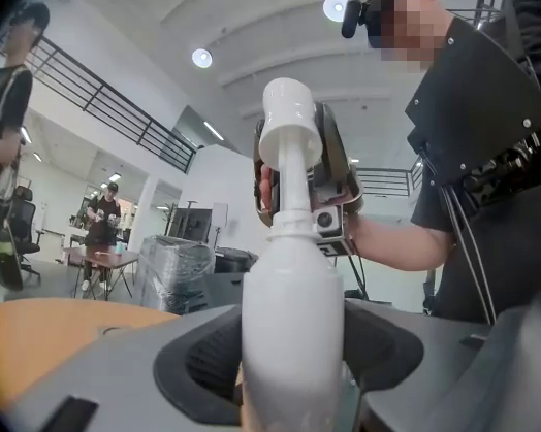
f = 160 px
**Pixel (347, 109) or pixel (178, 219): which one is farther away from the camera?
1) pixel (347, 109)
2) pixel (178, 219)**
1

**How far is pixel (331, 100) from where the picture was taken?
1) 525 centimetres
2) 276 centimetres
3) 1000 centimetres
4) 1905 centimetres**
1

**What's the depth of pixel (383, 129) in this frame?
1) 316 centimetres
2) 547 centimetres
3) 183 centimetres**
2

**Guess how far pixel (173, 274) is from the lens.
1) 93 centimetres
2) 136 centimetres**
2

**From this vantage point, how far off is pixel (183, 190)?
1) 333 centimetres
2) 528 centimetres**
2

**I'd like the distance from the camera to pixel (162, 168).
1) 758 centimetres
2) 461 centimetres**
2

